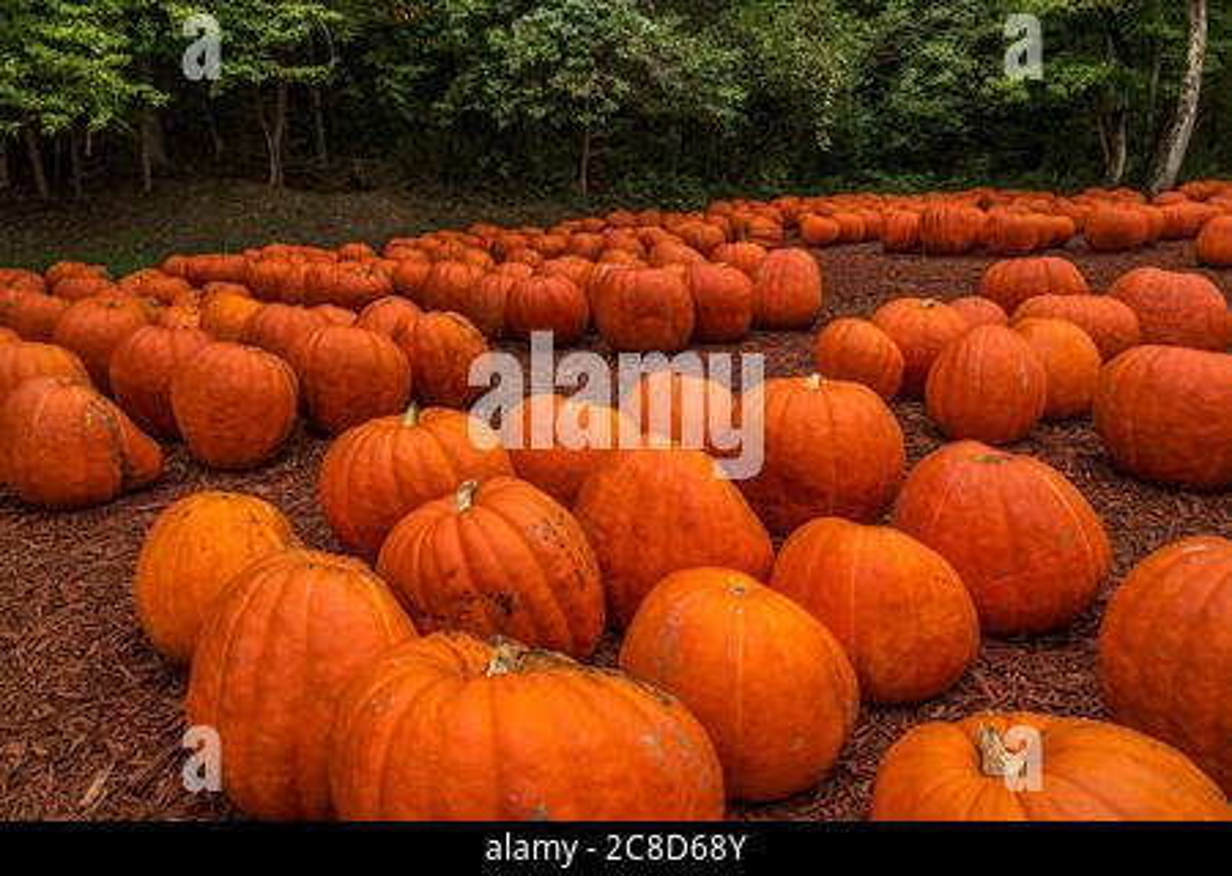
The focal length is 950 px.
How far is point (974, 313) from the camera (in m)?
5.69
